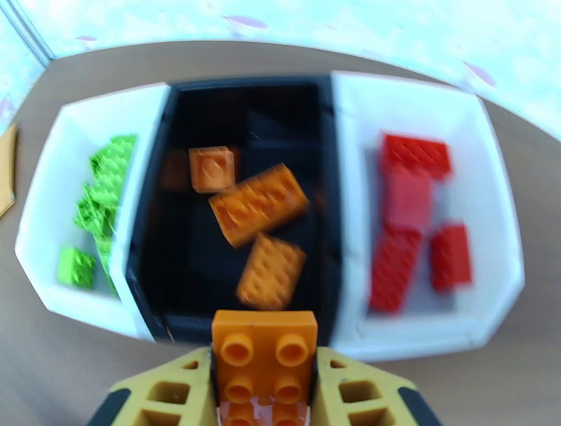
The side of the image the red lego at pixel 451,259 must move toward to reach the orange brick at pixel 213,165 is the left.
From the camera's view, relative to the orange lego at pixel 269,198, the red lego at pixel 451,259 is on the right.
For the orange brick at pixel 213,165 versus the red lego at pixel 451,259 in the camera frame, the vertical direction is up.
